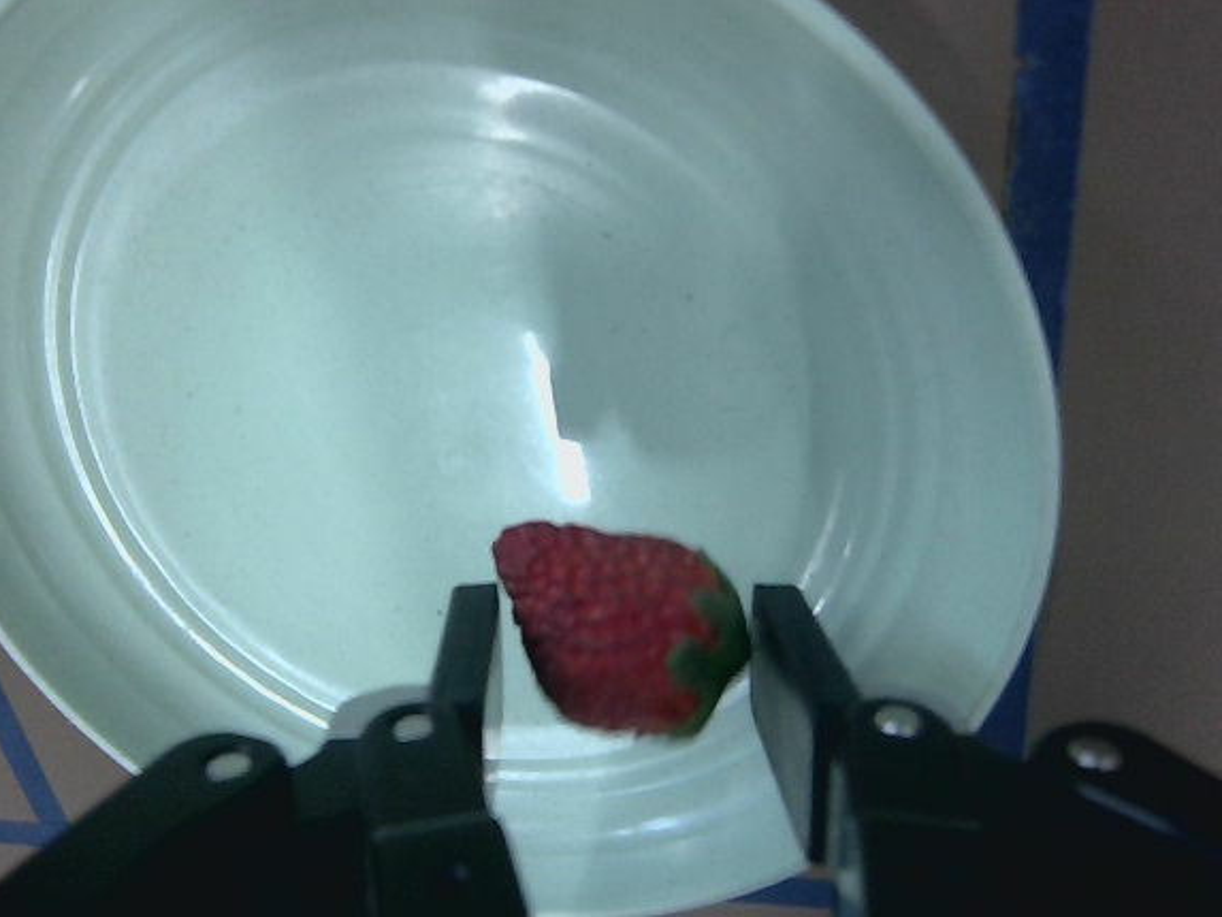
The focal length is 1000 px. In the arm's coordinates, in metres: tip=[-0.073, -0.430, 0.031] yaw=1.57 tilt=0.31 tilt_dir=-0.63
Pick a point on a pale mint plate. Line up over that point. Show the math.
Pale mint plate: pixel (342, 235)
Where the gripper would land: (628, 643)
Offset right in the picture ≈ -0.053 m
Offset up in the picture ≈ 0.057 m
Picture right, in the arm's axes = (cos(yaw), sin(yaw)) = (cos(1.57), sin(1.57)) = (0.001, 1.000)
Picture up, in the arm's axes = (-sin(yaw), cos(yaw)) = (-1.000, 0.001)
Move = offset right × picture right + offset up × picture up = -0.053 × (0.001, 1.000) + 0.057 × (-1.000, 0.001) = (-0.057, -0.053) m
Goal = tip + move = (-0.073, -0.430) + (-0.057, -0.053) = (-0.130, -0.483) m
Length of the move = √((-0.057)² + (-0.053)²) = 0.078 m
Lined up to begin with (within 0.02 m)? 0.078 ≥ 0.02, so no
